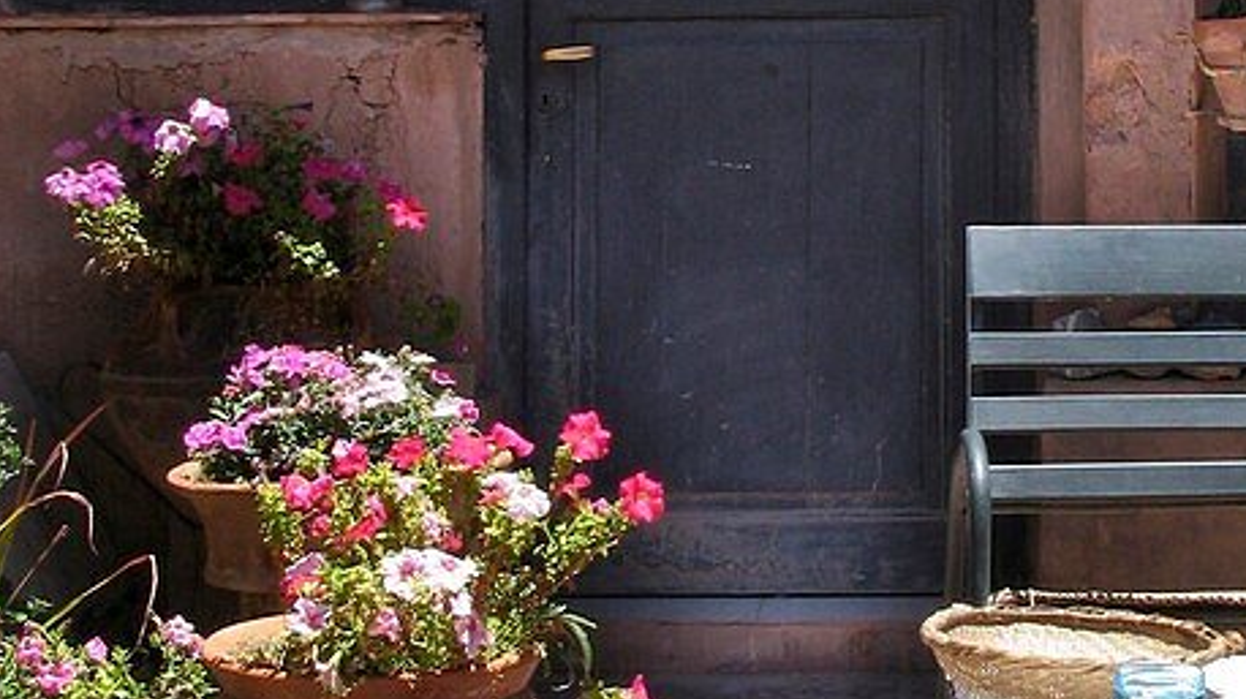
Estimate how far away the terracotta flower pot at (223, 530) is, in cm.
532.4
